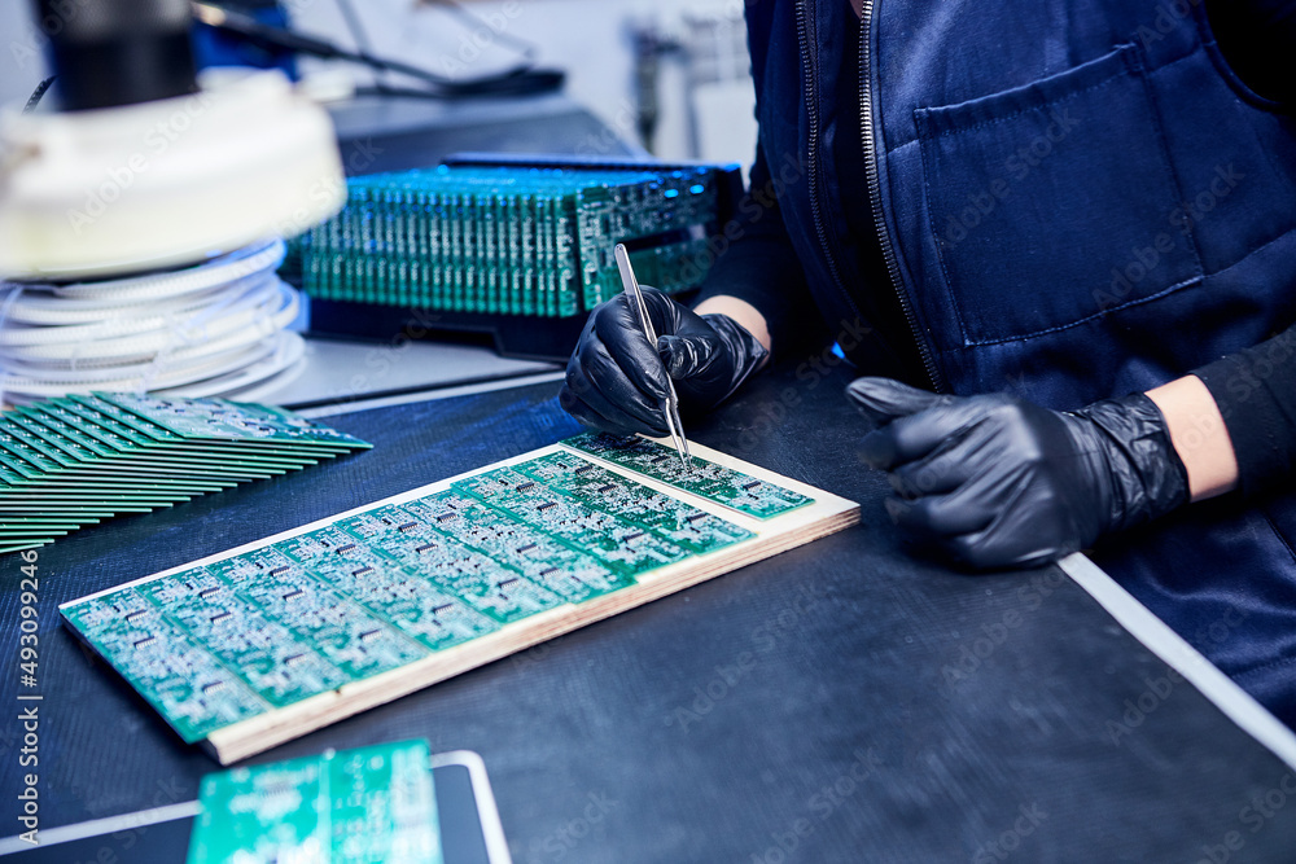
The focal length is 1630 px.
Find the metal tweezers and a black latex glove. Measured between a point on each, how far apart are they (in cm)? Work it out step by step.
Metal tweezers: at (652, 340), depth ≈ 94.0 cm
Black latex glove: at (1018, 469), depth ≈ 79.1 cm
Difference in the image plane ≈ 19.1 cm
Depth difference = 94.0 - 79.1 = 14.9 cm
Distance = √(difference in the image plane² + depth difference²) = √(19.1² + 14.9²) = 24.2 cm
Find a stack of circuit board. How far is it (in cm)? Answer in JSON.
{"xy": [513, 238], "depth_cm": 110.4}
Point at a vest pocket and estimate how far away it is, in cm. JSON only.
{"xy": [1053, 201], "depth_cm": 91.7}
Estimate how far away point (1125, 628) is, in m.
0.73
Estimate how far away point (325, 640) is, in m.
0.75
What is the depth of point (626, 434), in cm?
93.5
